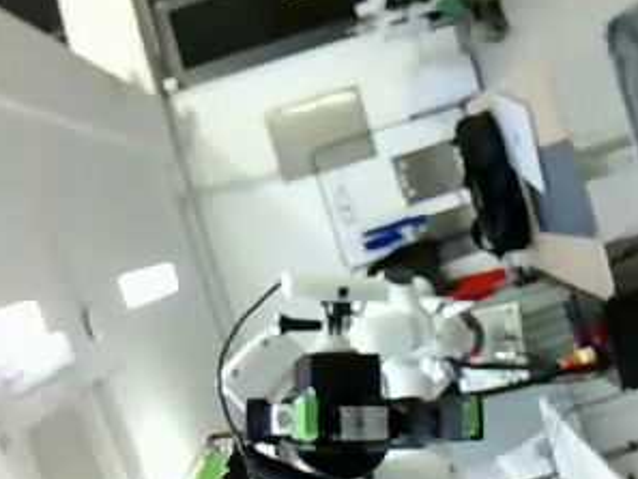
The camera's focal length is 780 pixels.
- Range to pixel (230, 228)?
a) 6.2 meters
b) 17.9 meters
c) 3.7 meters
d) 10.6 meters
- a
- whether pixel (361, 50) is farther from the viewer than pixel (9, 267)
a) Yes
b) No
- a
- Quick one: depth of pixel (482, 202)?
a) 1.1 meters
b) 0.5 meters
c) 2.3 meters
- c
- How much distance separates the camera from pixel (497, 226)?
a) 5.4 meters
b) 3.5 meters
c) 2.3 meters
d) 1.5 meters
- c
- From pixel (497, 226), how far is pixel (185, 179)?
a) 4.2 meters
b) 0.7 meters
c) 1.3 meters
d) 2.3 meters
- a
- distance from camera to pixel (312, 346)?
a) 0.6 meters
b) 1.1 meters
- a
- Find the distance between pixel (185, 179) and the camera.
a) 21.8 meters
b) 3.3 meters
c) 6.2 meters
d) 11.6 meters
- c
